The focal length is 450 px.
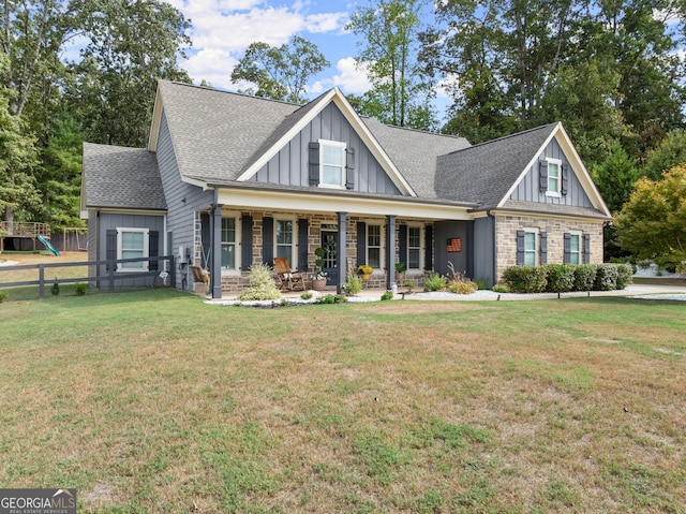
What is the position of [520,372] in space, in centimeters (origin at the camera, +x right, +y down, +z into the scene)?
(189, 124, 477)

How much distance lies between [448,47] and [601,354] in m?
35.1

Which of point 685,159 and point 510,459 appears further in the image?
point 685,159

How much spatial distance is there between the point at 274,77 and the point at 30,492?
125 feet

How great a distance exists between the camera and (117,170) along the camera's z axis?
53.4 feet

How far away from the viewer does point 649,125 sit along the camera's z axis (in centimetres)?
3194

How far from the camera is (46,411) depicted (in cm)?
403

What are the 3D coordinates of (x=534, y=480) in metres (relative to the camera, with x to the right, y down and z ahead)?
(1.27, 1.48, 2.96)

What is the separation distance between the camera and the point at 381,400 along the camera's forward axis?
163 inches

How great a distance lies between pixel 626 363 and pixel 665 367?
1.20 ft

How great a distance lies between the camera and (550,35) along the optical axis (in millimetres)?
33656

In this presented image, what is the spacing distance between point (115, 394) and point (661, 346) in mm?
6759

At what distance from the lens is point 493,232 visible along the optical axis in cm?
1435

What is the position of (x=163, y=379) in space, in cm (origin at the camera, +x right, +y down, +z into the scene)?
(-191, 130, 475)

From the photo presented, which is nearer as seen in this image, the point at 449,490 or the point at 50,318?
the point at 449,490

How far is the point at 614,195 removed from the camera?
2239cm

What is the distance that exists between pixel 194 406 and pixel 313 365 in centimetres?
147

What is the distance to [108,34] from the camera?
33.2 m

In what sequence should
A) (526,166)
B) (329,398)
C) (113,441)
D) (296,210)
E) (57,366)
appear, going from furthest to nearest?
(526,166) > (296,210) > (57,366) > (329,398) > (113,441)

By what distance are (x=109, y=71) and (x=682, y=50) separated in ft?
138

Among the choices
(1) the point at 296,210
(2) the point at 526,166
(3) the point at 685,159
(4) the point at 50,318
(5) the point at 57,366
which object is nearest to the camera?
(5) the point at 57,366

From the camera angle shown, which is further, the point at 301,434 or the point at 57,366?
the point at 57,366

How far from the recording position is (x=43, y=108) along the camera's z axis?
110 ft
